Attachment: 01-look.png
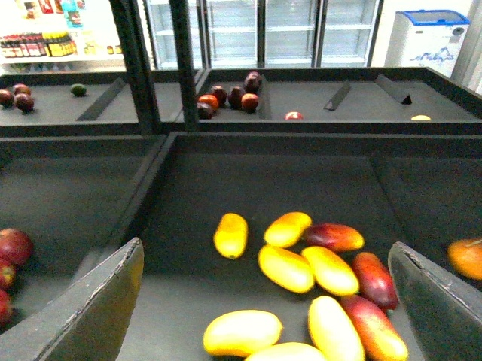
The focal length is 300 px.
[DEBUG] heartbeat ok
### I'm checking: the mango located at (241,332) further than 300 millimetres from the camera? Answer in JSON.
{"answer": true}

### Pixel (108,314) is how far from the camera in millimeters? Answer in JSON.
{"answer_mm": 78}

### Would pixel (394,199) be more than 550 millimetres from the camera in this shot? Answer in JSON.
{"answer": true}

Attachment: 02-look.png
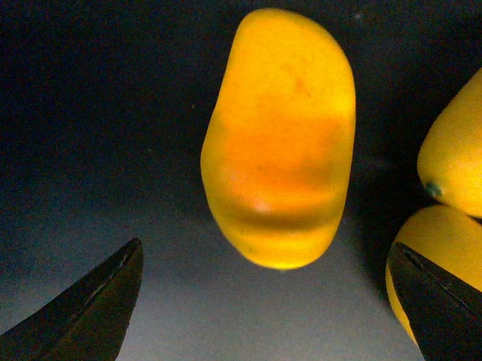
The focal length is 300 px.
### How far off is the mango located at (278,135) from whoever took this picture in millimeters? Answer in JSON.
{"answer_mm": 110}

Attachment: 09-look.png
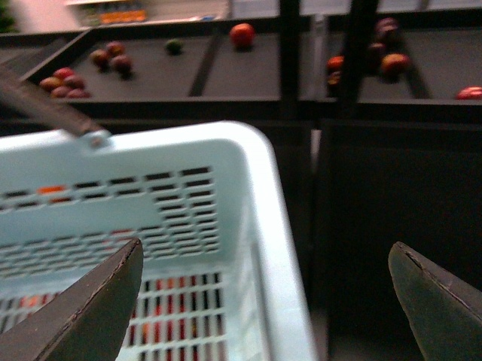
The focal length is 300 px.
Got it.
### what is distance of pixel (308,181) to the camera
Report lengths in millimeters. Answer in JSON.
{"answer_mm": 709}

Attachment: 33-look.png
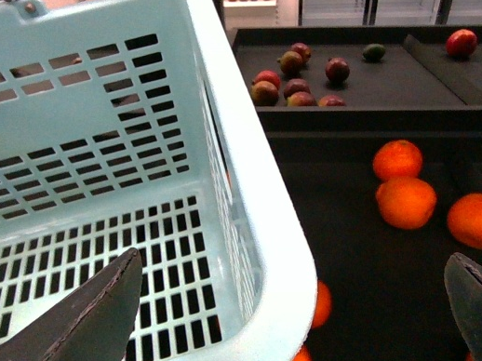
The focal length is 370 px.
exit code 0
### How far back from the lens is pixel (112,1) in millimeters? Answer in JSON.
{"answer_mm": 267}

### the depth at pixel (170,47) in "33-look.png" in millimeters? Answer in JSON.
{"answer_mm": 289}

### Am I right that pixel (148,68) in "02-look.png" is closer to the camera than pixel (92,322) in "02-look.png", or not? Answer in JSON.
{"answer": false}

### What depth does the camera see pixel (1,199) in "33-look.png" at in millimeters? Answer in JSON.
{"answer_mm": 352}

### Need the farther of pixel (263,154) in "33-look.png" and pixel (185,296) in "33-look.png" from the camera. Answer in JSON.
{"answer": "pixel (185,296) in \"33-look.png\""}

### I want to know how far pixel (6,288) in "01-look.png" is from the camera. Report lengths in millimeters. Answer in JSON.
{"answer_mm": 568}

